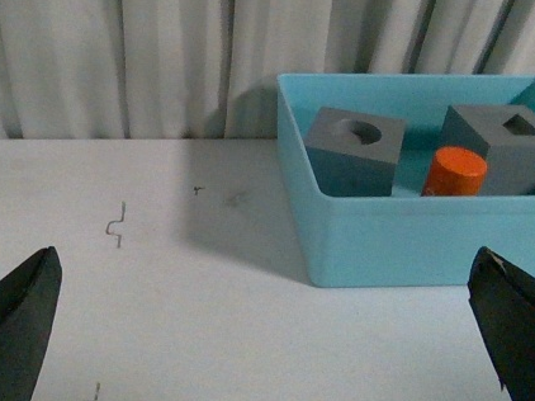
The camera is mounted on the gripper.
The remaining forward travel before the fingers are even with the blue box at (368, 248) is 9.1 inches.
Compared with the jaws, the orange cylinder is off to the right.
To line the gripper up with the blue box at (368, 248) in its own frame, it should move 4.7 inches to the right and 8.0 inches down.
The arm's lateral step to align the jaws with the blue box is 4.7 inches to the right.
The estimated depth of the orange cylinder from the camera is 17.7 inches.
